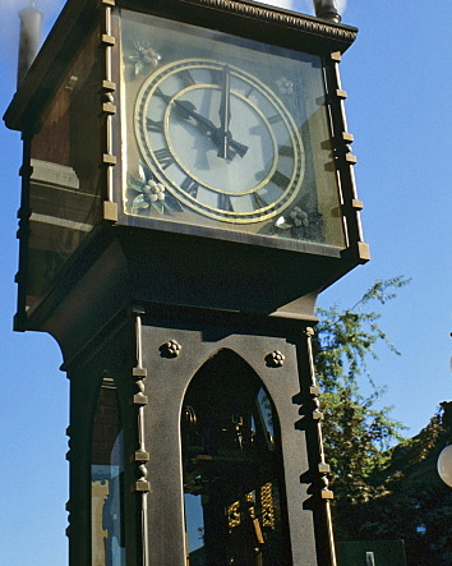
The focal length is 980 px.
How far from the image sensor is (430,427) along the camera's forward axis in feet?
59.3

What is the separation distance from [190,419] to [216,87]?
1.62 m

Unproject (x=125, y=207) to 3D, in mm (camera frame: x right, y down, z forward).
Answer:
(-435, -330, 4285)

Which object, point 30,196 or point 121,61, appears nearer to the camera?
point 121,61

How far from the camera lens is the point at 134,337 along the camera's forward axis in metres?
4.24

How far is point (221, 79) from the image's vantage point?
16.1 ft

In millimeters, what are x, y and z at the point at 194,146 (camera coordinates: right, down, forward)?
(-150, -652, 4656)

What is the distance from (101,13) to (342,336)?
12.5 m

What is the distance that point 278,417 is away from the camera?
4.43 m

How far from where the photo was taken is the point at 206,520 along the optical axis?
4843 mm

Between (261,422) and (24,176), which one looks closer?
(261,422)

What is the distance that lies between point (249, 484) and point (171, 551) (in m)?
0.90

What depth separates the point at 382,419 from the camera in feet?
53.5

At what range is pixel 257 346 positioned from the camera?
453 cm

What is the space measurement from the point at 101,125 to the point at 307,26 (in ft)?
4.55

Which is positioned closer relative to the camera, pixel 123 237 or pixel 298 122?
pixel 123 237

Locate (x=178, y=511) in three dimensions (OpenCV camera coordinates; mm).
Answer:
(-183, 882, 4022)

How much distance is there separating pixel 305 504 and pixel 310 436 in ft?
0.92

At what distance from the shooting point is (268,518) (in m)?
4.62

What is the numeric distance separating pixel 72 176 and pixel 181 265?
0.82 meters

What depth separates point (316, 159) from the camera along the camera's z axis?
16.2 feet
